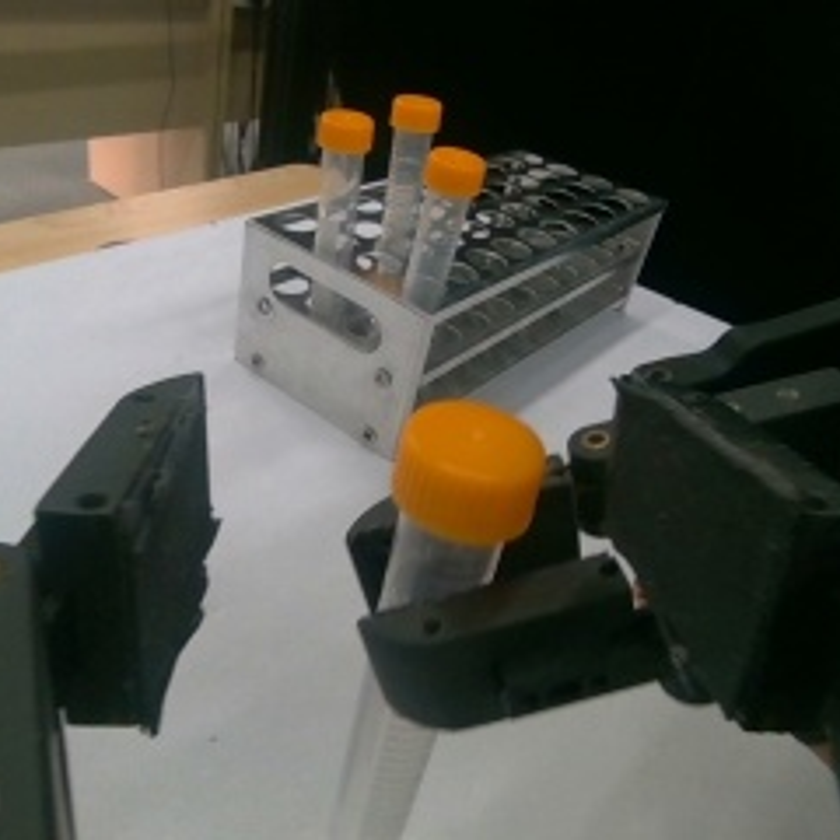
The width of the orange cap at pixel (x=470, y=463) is 2 cm.
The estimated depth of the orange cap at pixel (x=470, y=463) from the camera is 10 cm.
